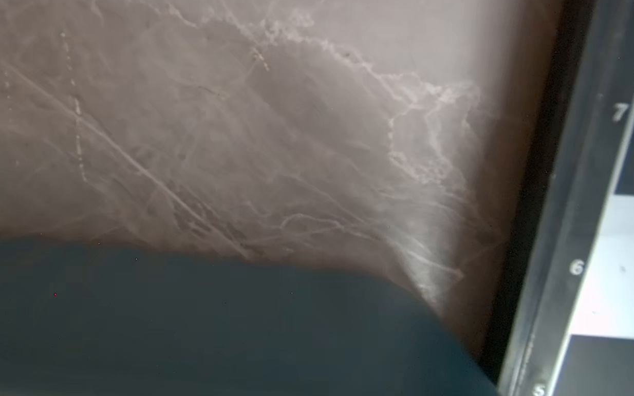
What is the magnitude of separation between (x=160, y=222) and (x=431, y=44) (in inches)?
3.67

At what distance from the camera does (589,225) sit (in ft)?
0.308

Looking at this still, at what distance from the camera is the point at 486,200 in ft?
0.366

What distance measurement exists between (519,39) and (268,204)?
8.1 centimetres

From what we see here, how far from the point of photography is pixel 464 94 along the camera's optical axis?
102 millimetres

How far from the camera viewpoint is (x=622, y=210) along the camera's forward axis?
94mm

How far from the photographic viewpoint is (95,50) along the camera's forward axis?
0.286 feet

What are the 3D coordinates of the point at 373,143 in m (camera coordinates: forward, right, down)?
(0.103, 0.016, -0.015)

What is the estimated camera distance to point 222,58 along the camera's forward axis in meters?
0.092

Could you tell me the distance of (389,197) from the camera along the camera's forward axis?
4.28 inches

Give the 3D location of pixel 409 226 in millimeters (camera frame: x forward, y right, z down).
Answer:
(112, 27, 8)

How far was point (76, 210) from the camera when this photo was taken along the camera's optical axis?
10.0cm

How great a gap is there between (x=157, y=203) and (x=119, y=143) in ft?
0.067

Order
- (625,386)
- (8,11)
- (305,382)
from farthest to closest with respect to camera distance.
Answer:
(625,386) → (8,11) → (305,382)

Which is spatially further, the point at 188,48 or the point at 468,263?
the point at 468,263

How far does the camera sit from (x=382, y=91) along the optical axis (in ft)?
0.326

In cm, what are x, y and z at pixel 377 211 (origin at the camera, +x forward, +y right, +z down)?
(11.0, 1.7, 0.4)

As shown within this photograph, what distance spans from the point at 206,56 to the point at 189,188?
0.122 ft

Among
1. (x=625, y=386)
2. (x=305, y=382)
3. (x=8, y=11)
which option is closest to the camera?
(x=305, y=382)

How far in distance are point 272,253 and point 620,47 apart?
0.314 feet

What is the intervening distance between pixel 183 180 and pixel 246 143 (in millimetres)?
22

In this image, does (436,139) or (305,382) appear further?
(436,139)

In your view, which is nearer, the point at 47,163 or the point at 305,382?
the point at 305,382
